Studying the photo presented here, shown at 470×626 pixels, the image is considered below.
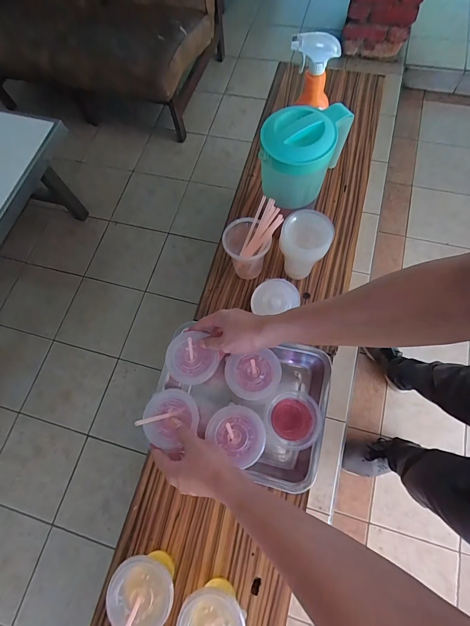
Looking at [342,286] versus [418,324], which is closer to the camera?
[418,324]

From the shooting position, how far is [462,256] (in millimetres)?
335

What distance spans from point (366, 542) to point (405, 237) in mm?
1224

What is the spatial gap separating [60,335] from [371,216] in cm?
139.6

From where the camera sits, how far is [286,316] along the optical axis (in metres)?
0.444

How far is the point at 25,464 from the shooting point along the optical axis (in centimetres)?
111.0

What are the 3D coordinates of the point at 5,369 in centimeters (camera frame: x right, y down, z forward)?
(-90.0, 22.0, 124.9)

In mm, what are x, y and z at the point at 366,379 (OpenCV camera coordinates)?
(523, 264, 1262)

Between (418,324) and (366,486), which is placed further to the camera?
(366,486)

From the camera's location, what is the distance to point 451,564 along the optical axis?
1039 mm

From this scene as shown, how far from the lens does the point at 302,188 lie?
561 mm

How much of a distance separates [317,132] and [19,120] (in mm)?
1025

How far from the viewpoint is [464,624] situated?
239 mm

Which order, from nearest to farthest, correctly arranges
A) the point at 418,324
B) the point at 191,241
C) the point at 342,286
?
the point at 418,324
the point at 342,286
the point at 191,241

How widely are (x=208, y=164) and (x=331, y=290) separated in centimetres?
115.3

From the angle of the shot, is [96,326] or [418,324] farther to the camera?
[96,326]

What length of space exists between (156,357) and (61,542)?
2.218 ft

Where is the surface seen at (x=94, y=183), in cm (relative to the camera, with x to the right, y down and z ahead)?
(-63.9, -58.7, 144.5)

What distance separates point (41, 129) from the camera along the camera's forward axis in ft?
3.459

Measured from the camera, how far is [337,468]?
1.096m

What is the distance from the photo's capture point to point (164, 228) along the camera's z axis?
145.0 centimetres

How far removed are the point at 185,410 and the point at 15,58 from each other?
1.813m

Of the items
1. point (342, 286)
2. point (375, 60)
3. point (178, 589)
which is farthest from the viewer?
point (375, 60)
